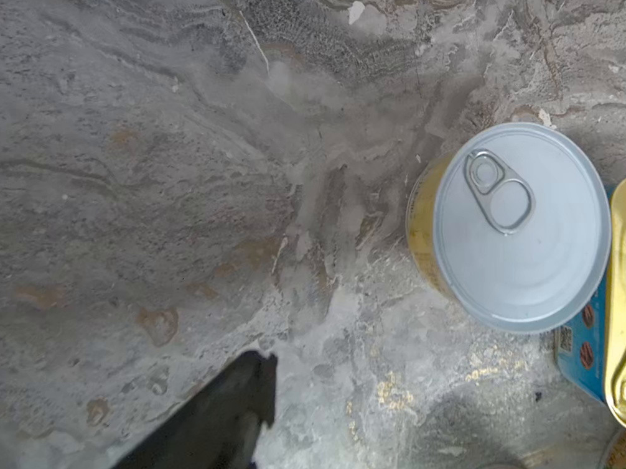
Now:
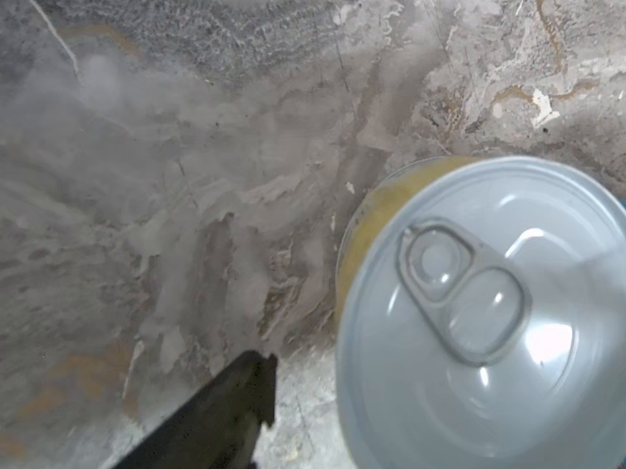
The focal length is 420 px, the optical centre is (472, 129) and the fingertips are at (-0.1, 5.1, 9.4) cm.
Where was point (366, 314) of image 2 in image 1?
[447, 194]
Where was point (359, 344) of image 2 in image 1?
[443, 209]
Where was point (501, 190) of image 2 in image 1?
[520, 142]
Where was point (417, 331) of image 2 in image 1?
[473, 208]
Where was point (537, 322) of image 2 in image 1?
[538, 215]
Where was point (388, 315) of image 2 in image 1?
[458, 197]
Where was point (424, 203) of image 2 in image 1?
[478, 143]
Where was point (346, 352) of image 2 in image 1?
[436, 214]
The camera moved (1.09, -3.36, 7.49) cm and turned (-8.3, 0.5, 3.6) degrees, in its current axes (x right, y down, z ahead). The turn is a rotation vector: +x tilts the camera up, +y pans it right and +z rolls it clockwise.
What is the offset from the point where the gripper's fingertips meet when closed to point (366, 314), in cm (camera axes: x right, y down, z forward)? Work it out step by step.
Same point in image 1: (447, 194)
Lens distortion: small
With the camera's turn undone = (447, 194) rotated by (8.3, -0.5, -3.6) degrees = (446, 134)
Parallax in y = 134 - 314 = -180 px
Pixels from centre = 134 - 129 = 5 px
Depth = (focal length * move down - pixels from centre * move ahead) / parallax = (420 * (-3.36) - 5 * 7.49) / (-180) = (-1411.2 - 37.45) / (-180) = -1448.65 / (-180) = 8.0 cm
Right of the camera ≈ -2.0 cm
Down from the camera ≈ 3.3 cm
Offset = (right, down, depth) - fingertips = (-2.0, 3.3, 8.0) - (-0.1, 5.1, 9.4) = (-1.9, -1.8, -1.4) cm
Between the fingers? no
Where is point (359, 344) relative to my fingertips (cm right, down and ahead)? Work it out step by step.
Same point in image 1: (443, 209)
Lens distortion: small
With the camera's turn undone = (443, 209) rotated by (8.3, -0.5, -3.6) degrees = (443, 149)
Parallax in y = 149 - 344 = -195 px
Pixels from centre = 149 - 129 = 20 px
Depth = (focal length * move down - pixels from centre * move ahead) / parallax = (420 * (-3.36) - 20 * 7.49) / (-195) = (-1411.2 - 149.8) / (-195) = -1561 / (-195) = 8.0 cm
Right of the camera ≈ -2.1 cm
Down from the camera ≈ 3.8 cm
Offset = (right, down, depth) - fingertips = (-2.1, 3.8, 8.0) - (-0.1, 5.1, 9.4) = (-2.0, -1.3, -1.4) cm
Between the fingers? maybe
